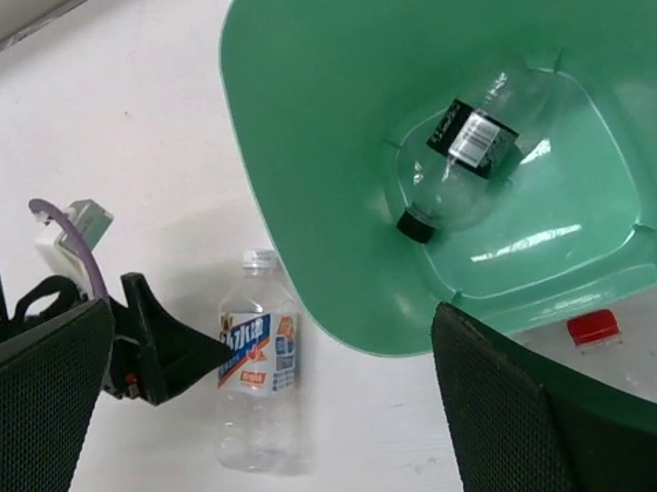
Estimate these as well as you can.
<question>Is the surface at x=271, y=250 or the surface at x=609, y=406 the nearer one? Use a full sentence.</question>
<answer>For the surface at x=271, y=250 versus the surface at x=609, y=406, closer to the camera is the surface at x=609, y=406.</answer>
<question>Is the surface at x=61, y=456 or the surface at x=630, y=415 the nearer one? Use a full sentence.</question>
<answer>For the surface at x=61, y=456 versus the surface at x=630, y=415, closer to the camera is the surface at x=630, y=415.</answer>
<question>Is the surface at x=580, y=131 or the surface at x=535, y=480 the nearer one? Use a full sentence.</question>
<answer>For the surface at x=580, y=131 versus the surface at x=535, y=480, closer to the camera is the surface at x=535, y=480.</answer>
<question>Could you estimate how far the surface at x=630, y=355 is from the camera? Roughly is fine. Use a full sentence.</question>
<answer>The distance between the camera and the surface at x=630, y=355 comes out to 41cm.</answer>
